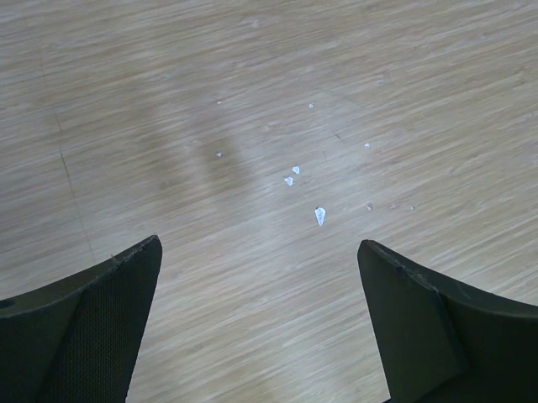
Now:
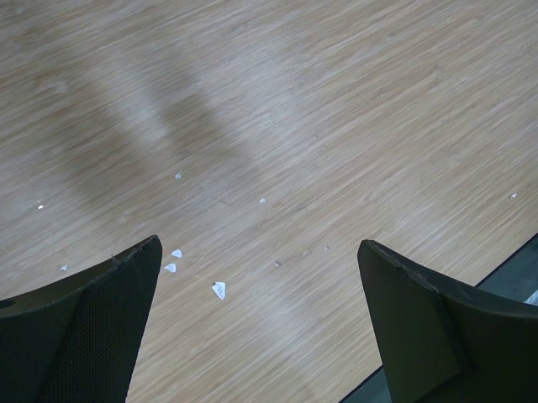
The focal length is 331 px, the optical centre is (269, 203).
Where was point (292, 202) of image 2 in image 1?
[389, 154]
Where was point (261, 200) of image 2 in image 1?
[366, 144]
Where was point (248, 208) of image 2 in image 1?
[355, 148]
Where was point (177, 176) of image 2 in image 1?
[310, 106]
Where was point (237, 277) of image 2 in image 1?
[336, 208]
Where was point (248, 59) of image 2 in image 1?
[375, 30]
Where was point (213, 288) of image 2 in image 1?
[316, 212]
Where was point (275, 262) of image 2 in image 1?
[368, 205]
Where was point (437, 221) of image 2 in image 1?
[517, 216]
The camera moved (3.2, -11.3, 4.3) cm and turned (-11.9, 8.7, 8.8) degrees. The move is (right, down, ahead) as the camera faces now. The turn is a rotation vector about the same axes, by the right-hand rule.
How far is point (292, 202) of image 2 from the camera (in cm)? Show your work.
Match in image 1: (389, 154)
Lens distortion: small
Corrected for the turn = (389, 154) rotated by (11.9, -8.7, -8.8) degrees = (326, 70)
Parallax in y = 70 − 202 = -132 px
Pixels from centre = 70 − 203 = -133 px
Depth = (focal length × move down − pixels from centre × move ahead) ÷ parallax = (331 × (-11.3) − (-133) × 4.3) ÷ (-132) = (-3740.3 − (-571.9)) ÷ (-132) = -3168.4 ÷ (-132) = 24.0 cm
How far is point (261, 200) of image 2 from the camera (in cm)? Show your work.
Match in image 1: (366, 144)
Lens distortion: small
Corrected for the turn = (366, 144) rotated by (11.9, -8.7, -8.8) degrees = (302, 61)
Parallax in y = 61 − 200 = -139 px
Pixels from centre = 61 − 203 = -142 px
Depth = (focal length × move down − pixels from centre × move ahead) ÷ parallax = (331 × (-11.3) − (-142) × 4.3) ÷ (-139) = (-3740.3 − (-610.6)) ÷ (-139) = -3129.7 ÷ (-139) = 22.5 cm
